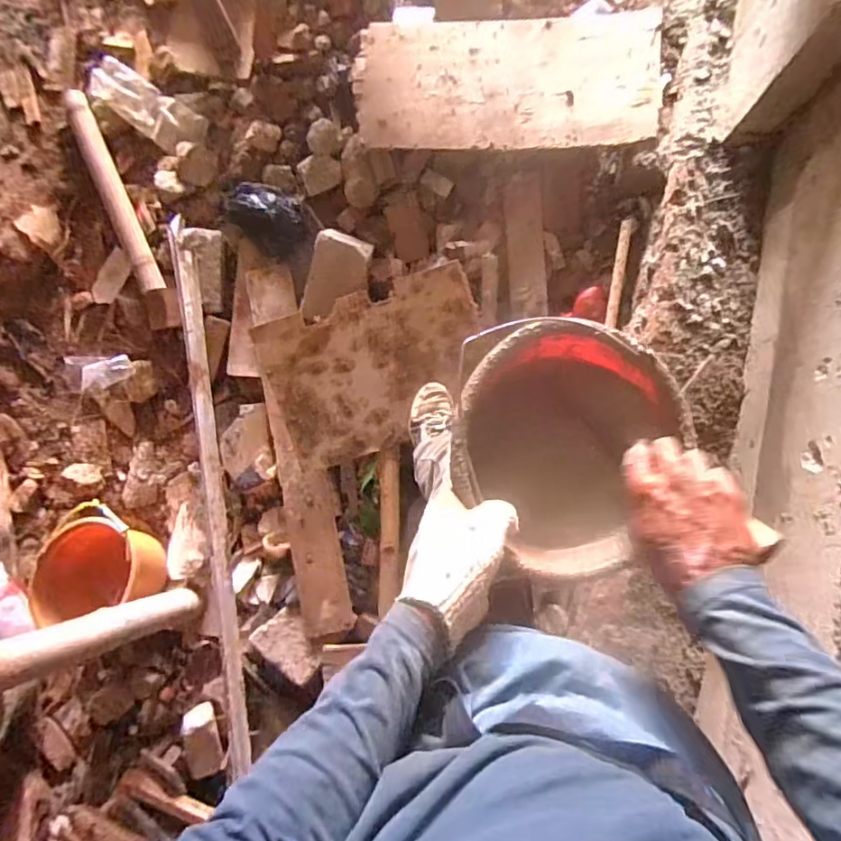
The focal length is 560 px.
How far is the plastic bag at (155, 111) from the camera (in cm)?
141.1
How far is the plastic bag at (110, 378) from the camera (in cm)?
145.1
